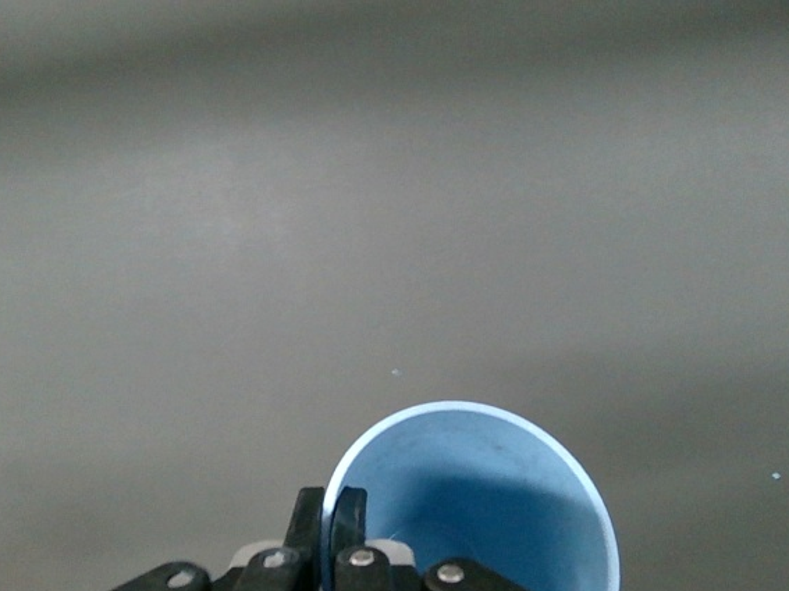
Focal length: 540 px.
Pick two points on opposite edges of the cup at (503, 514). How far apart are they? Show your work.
Real size ≈ 7.7 cm
Edges: (325, 498), (610, 524)
Apparent size = √((610 − 325)² + (524 − 498)²) = 286 px
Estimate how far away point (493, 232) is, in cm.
54.1
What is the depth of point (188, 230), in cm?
55.9
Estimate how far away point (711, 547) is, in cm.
57.3
